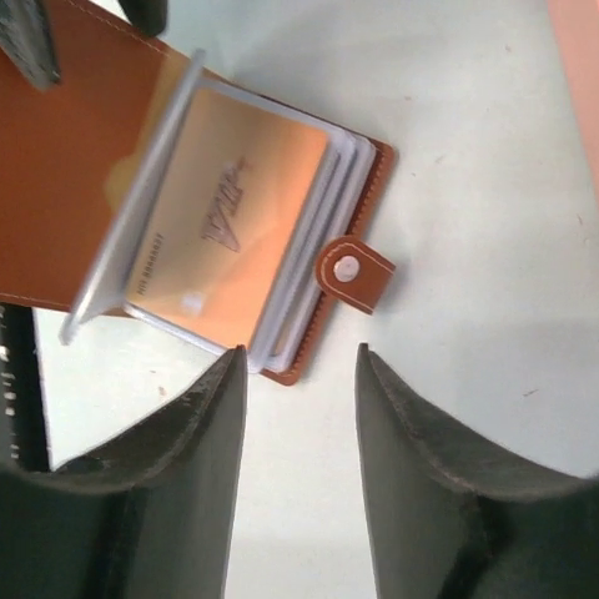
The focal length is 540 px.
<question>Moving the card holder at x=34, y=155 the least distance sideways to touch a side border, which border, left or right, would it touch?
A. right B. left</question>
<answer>B</answer>
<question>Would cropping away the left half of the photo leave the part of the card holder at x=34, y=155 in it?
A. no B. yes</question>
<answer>A</answer>
